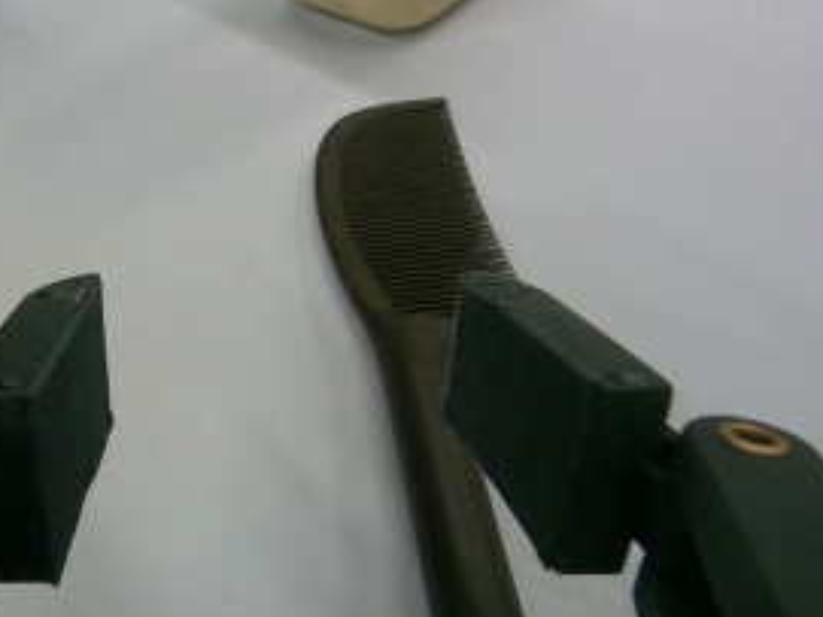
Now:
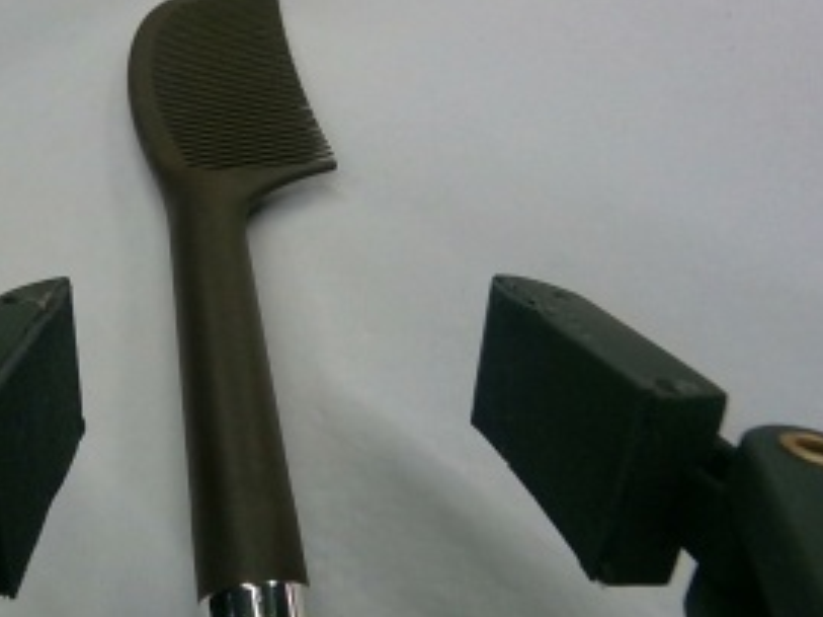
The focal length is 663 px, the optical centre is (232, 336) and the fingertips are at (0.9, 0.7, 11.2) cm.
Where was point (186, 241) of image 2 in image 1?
[400, 390]
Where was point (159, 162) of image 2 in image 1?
[359, 297]
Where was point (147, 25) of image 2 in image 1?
[330, 142]
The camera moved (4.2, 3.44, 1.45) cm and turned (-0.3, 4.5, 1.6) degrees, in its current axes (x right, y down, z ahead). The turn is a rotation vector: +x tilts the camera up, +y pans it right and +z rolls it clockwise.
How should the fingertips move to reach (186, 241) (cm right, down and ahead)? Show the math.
In image 1: (400, 390)
Lens distortion: small
Corrected for the turn = (400, 390) rotated by (0.3, -4.5, -1.6) degrees = (347, 382)
Disparity in x = 347 − 186 = 161 px
Pixels from centre = 347 − 232 = 115 px
Depth = (focal length × move right − pixels from centre × move ahead) ÷ disparity = (663 × 4.2 − 115 × 1.45) ÷ 161 = (2784.6 − 166.75) ÷ 161 = 2617.85 ÷ 161 = 16.3 cm
Right of the camera = (x − centre x) × depth ÷ focal length = (186 − 232) × 16.3 ÷ 663 = -1.1 cm
Down from the camera = (y − centre y) × depth ÷ focal length = (241 − 336) × 16.3 ÷ 663 = -2.3 cm
Offset = (right, down, depth) − fingertips = (-1.1, -2.3, 16.3) − (0.9, 0.7, 11.2) = (-2.0, -3.0, 5.1) cm
Is that point where the fingertips would close? no
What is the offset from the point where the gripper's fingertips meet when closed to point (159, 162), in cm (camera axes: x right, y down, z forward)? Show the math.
In image 1: (359, 297)
Lens distortion: small
Corrected for the turn = (359, 297) rotated by (0.3, -4.5, -1.6) degrees = (305, 291)
Disparity in x = 305 − 159 = 146 px
Pixels from centre = 305 − 232 = 73 px
Depth = (focal length × move right − pixels from centre × move ahead) ÷ disparity = (663 × 4.2 − 73 × 1.45) ÷ 146 = (2784.6 − 105.85) ÷ 146 = 2678.75 ÷ 146 = 18.3 cm
Right of the camera = (x − centre x) × depth ÷ focal length = (159 − 232) × 18.3 ÷ 663 = -2.0 cm
Down from the camera = (y − centre y) × depth ÷ focal length = (162 − 336) × 18.3 ÷ 663 = -4.8 cm
Offset = (right, down, depth) − fingertips = (-2.0, -4.8, 18.3) − (0.9, 0.7, 11.2) = (-2.9, -5.5, 7.1) cm
Is that point where the fingertips would close? no
